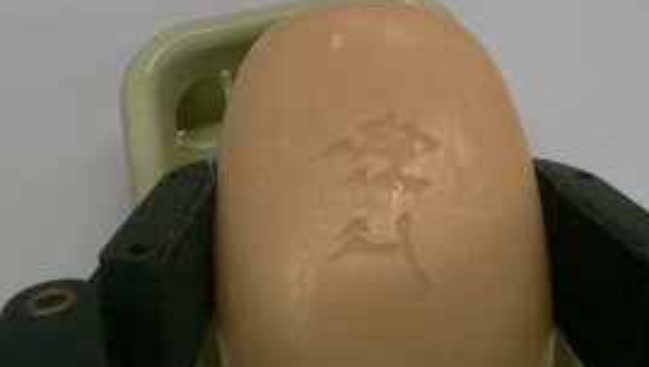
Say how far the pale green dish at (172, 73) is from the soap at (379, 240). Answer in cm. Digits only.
7.5
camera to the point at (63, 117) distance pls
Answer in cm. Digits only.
15.0
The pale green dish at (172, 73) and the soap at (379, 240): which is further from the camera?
pale green dish
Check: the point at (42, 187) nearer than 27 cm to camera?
yep
